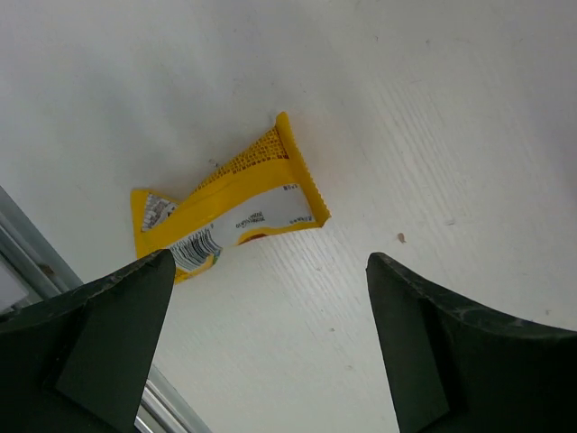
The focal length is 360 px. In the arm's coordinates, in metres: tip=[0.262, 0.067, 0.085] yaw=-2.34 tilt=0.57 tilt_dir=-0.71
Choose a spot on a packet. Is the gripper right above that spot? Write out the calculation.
Packet: at (261, 194)
Spot straight below the gripper: (273, 234)
Error right in the image ≈ -0.006 m
Error up in the image ≈ 0.021 m
Image right, in the arm's axes = (cos(yaw), sin(yaw)) = (cos(-2.34), sin(-2.34)) = (-0.696, -0.718)
Image up, in the arm's axes = (-sin(yaw), cos(yaw)) = (0.718, -0.696)
Move = error right * image right + error up * image up = -0.006 * (-0.696, -0.718) + 0.021 * (0.718, -0.696) = (0.019, -0.010) m
Target = tip + move = (0.262, 0.067) + (0.019, -0.010) = (0.281, 0.057) m
Distance to move = sqrt(0.019^2 + (-0.010)^2) = 0.021 m
Lined up (within 0.02 m)? 0.021 >= 0.02, so no
